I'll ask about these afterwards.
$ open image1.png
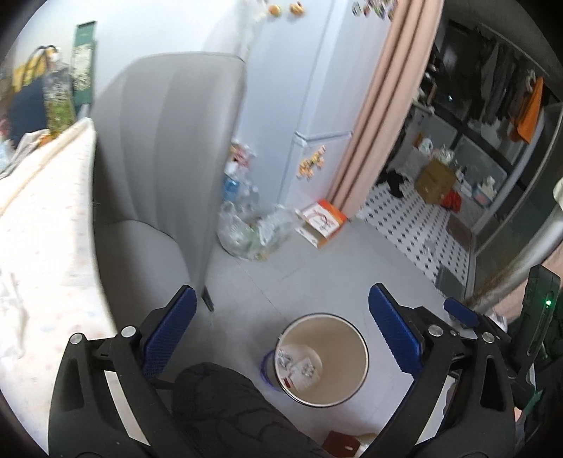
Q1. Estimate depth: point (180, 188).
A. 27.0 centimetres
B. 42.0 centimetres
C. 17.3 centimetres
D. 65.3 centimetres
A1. B

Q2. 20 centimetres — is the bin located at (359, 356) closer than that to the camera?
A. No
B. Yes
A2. A

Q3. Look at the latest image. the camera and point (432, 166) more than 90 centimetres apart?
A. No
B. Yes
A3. B

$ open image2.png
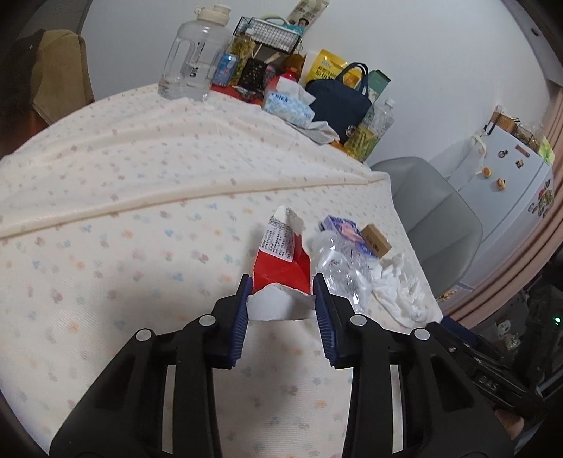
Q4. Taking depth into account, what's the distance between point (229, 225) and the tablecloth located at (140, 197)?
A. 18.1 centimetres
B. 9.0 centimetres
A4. B

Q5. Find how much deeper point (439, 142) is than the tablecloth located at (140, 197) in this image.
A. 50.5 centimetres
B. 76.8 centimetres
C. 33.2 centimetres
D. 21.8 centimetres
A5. B

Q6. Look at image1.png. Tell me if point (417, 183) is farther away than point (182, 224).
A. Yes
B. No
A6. A

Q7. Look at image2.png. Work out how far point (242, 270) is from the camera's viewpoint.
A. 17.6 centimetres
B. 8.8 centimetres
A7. A

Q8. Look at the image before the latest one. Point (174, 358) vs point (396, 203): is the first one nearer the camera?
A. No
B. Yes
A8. B

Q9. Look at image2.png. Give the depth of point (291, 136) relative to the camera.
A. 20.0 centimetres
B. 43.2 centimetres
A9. B

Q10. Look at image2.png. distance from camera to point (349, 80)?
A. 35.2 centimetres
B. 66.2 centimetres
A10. B

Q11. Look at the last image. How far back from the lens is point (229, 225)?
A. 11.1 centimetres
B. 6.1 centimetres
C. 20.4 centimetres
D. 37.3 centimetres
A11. C

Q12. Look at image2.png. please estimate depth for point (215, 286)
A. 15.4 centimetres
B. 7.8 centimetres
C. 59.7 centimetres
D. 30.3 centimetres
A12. A

